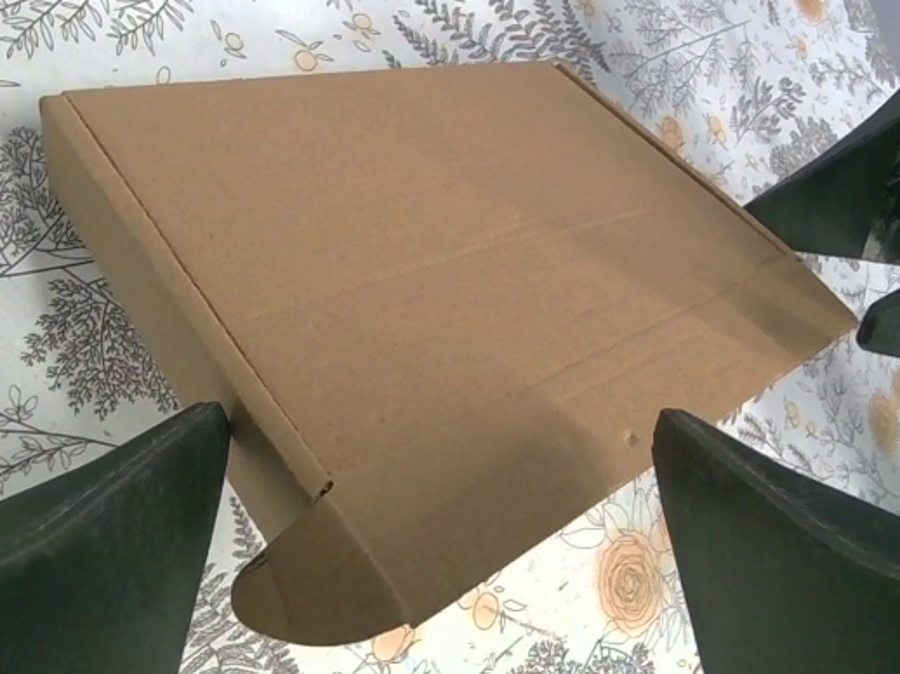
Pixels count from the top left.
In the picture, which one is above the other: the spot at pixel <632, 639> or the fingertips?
the fingertips

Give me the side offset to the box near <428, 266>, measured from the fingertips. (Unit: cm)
left by 0.5 centimetres

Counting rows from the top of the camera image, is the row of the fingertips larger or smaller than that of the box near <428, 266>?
larger

